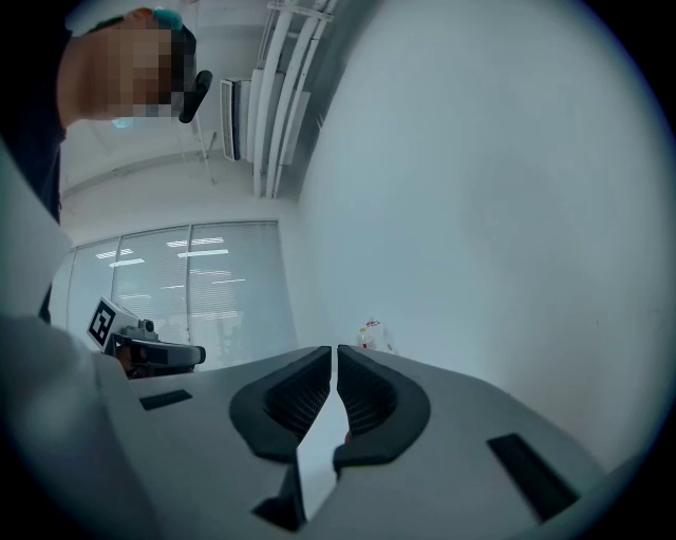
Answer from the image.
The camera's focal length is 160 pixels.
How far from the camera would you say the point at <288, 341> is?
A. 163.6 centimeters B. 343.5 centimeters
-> A.
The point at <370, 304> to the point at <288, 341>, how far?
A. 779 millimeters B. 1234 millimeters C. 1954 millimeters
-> B.
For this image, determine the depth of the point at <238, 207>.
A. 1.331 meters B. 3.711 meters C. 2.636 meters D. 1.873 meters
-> D.
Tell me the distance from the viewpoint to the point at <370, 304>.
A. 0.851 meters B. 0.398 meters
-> A.
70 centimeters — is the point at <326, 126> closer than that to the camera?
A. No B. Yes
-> A.
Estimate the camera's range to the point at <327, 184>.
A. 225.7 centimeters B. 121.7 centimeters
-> B.
